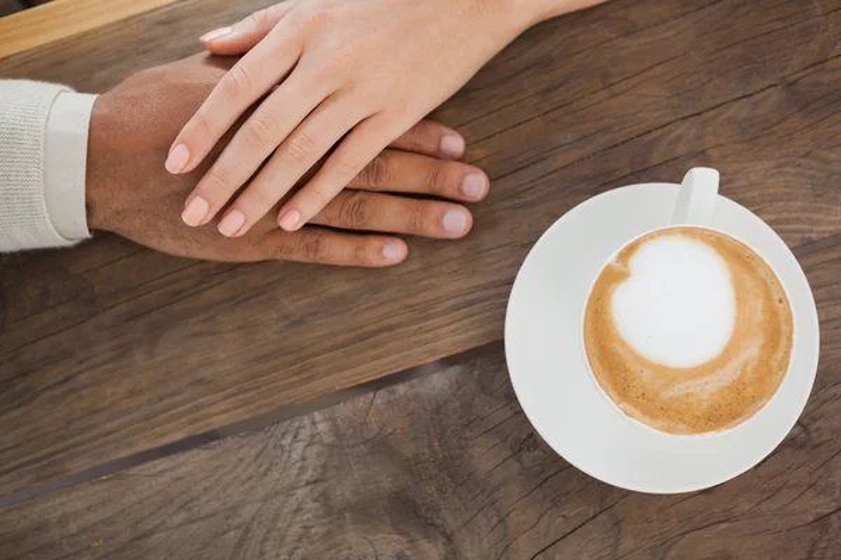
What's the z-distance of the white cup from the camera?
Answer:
~547 mm
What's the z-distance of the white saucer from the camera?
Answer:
~580 mm
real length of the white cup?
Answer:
~123 mm
